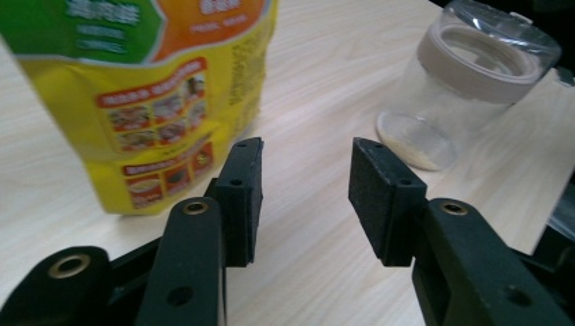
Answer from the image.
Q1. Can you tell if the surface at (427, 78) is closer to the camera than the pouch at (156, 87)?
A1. No

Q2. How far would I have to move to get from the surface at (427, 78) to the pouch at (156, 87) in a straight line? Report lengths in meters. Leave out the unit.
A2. 0.183

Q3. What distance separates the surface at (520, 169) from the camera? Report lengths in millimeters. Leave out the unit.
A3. 277

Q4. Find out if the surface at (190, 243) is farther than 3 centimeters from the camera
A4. Yes

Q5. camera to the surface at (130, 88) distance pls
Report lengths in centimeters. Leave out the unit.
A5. 11.1

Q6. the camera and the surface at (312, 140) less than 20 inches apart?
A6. Yes

